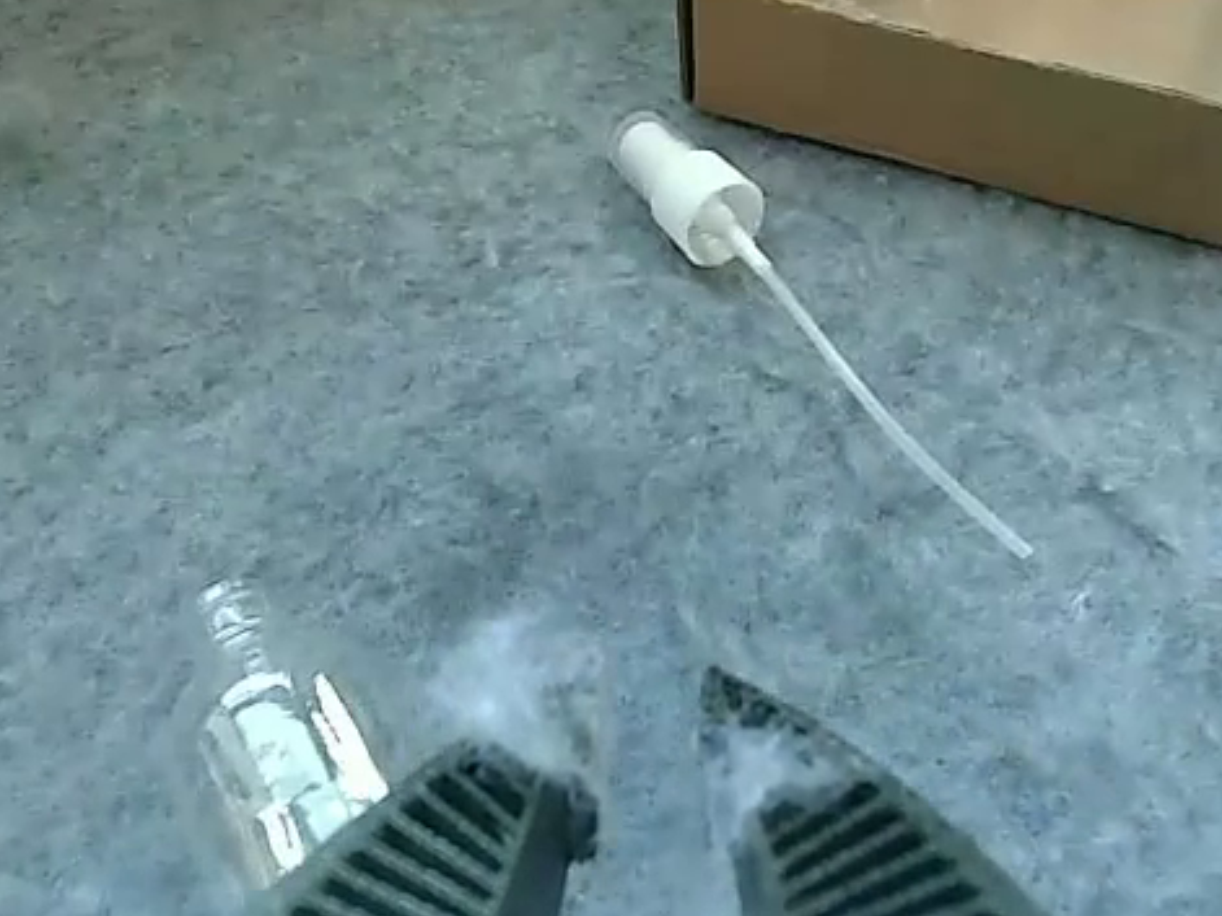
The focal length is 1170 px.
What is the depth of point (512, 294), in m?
0.290
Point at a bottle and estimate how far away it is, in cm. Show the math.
Position in the image: (286, 738)
Edges: (199, 749), (354, 695)
Span in pixels = sqrt((354 - 199)^2 + (749 - 695)^2) = 164 px
Real span ≈ 3.1 cm
Depth = focal length * real span / span in pixels = 1170 * 3.1 / 164 = 22.1 cm
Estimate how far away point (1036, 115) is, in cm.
27.3
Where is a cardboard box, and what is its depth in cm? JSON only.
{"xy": [1036, 60], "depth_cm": 26.3}
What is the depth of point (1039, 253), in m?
0.285
